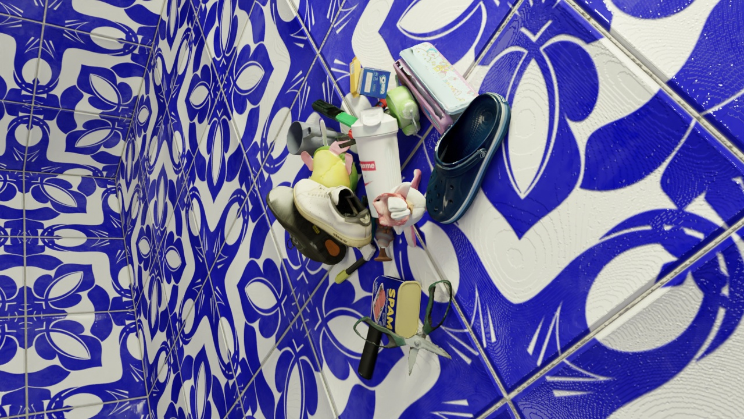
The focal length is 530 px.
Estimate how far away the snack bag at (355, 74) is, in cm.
128.1
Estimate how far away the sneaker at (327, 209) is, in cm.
116.9
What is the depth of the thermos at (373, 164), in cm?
109.0
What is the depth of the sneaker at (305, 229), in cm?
132.3
